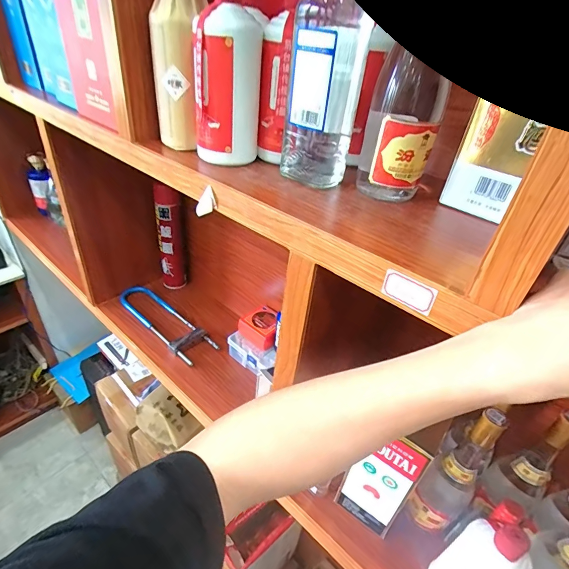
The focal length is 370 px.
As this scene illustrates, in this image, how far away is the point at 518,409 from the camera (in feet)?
1.842

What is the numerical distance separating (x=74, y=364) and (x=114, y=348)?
407 millimetres

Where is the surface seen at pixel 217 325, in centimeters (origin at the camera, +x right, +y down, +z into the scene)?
(-19.0, 11.6, 102.6)

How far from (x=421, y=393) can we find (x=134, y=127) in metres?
0.490

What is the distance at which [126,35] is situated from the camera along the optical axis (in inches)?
17.60

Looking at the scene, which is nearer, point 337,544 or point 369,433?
point 369,433

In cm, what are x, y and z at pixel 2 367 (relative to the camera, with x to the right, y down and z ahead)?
(-154.2, 45.8, 195.1)

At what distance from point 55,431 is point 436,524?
1803 mm

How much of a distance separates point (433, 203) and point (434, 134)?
7.9 cm

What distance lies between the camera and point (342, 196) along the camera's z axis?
0.452 m

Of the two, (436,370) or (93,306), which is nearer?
(436,370)

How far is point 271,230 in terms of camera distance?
15.16 inches

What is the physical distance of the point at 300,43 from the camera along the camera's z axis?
1.232ft

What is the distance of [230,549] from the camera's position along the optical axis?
96.0 cm

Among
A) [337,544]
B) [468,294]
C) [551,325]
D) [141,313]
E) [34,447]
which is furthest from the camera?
[34,447]

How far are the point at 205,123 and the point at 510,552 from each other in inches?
24.31

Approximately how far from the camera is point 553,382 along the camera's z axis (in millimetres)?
203

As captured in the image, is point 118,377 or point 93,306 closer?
point 93,306

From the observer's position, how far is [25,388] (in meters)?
1.805

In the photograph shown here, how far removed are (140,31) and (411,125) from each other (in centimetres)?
34.5

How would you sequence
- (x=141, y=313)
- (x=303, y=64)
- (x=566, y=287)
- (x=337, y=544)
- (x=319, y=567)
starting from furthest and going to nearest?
(x=319, y=567) → (x=141, y=313) → (x=337, y=544) → (x=303, y=64) → (x=566, y=287)

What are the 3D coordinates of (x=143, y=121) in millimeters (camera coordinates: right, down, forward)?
(-193, -222, 507)

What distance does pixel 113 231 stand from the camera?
0.891m
